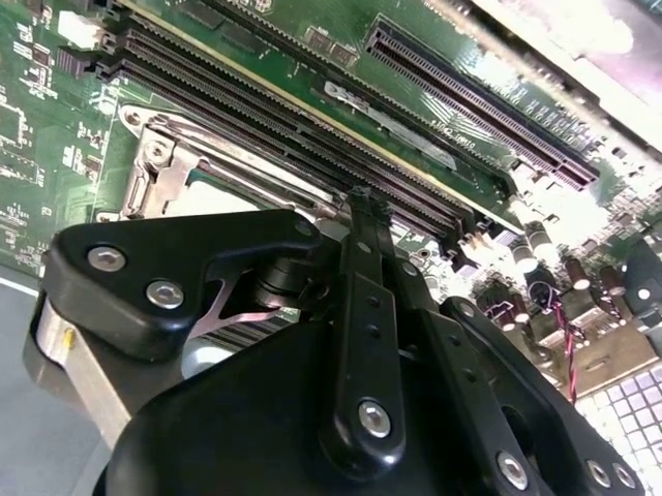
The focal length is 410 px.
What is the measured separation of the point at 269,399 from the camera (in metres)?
0.066

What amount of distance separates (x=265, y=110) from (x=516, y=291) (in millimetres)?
135

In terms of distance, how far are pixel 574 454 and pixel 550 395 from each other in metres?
0.017

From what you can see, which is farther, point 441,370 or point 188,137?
point 188,137

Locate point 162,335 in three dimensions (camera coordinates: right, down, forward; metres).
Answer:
(-0.027, 0.015, 0.068)

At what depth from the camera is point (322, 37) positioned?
0.124 metres

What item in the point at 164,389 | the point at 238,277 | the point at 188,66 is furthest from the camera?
the point at 188,66

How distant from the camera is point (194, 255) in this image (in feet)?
0.276

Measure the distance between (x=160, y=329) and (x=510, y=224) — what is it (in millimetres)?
103

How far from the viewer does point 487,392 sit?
0.262 ft

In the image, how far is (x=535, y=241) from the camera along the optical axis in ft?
0.530

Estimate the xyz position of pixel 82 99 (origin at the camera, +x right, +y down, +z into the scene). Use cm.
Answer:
(-8.8, -5.2, 14.4)

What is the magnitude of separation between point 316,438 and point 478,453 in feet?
0.085

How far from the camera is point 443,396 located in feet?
0.254

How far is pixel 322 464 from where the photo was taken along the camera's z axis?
0.196 ft

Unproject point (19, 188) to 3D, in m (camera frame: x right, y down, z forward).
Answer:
(-0.132, -0.024, 0.173)

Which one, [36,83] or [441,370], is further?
[36,83]

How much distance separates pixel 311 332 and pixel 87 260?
4.3cm

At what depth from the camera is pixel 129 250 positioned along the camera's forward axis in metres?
0.077

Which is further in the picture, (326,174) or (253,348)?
(326,174)

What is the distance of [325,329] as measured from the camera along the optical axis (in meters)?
0.087

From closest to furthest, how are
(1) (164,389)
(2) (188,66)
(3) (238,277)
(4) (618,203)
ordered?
(1) (164,389) < (3) (238,277) < (2) (188,66) < (4) (618,203)
